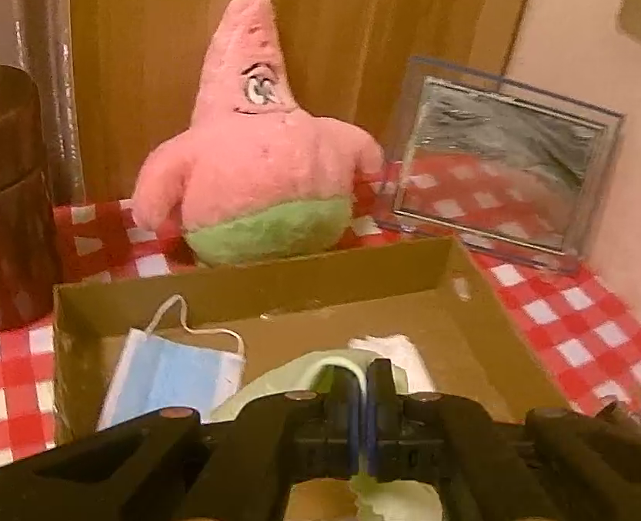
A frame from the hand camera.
The spot at pixel column 170, row 325 appears at a camera distance of four hundred fifty-seven millimetres.
The camera's distance to the spot at pixel column 539, row 122 comes out to five hundred sixteen millimetres.
The spot at pixel column 335, row 218 has a depth from the camera of five hundred two millimetres.
Of the spot at pixel column 479, row 422 and the spot at pixel column 217, row 112, the more remote from the camera is the spot at pixel column 217, row 112.
Measured in 3D, the distance from the spot at pixel column 539, row 122 to the spot at pixel column 170, row 325 is three hundred eighty-seven millimetres.
